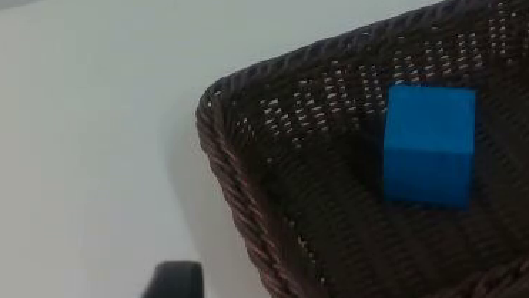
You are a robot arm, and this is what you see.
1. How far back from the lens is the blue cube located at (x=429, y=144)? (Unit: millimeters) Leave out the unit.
490
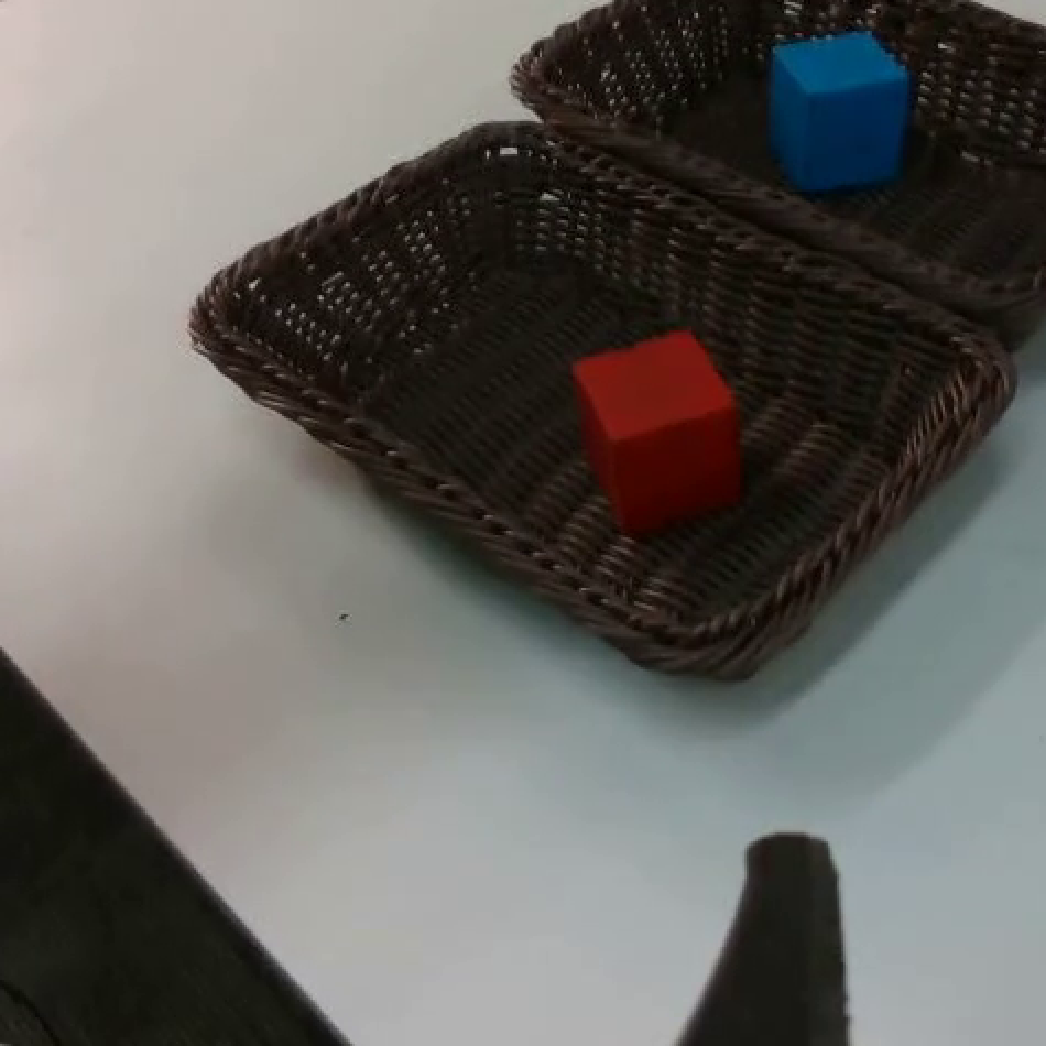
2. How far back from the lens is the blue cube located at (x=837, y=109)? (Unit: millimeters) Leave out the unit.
611
